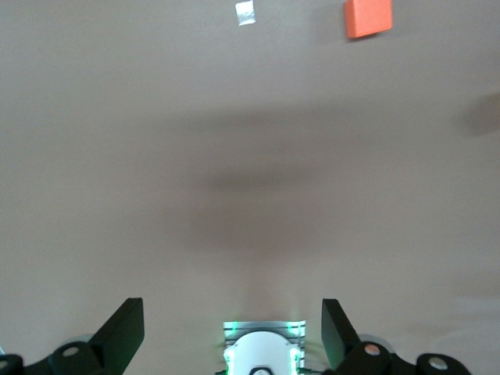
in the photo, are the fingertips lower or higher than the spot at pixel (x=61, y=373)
The fingertips are higher in the photo.
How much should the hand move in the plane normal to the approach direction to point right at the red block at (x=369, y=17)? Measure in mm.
To center the red block at (x=369, y=17) on the tool axis, the gripper moves 170 millimeters right and 277 millimeters up.
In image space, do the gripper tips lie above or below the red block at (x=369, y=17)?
In the picture, the gripper tips are below the red block at (x=369, y=17).
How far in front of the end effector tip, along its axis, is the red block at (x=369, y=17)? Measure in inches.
10.8 inches.
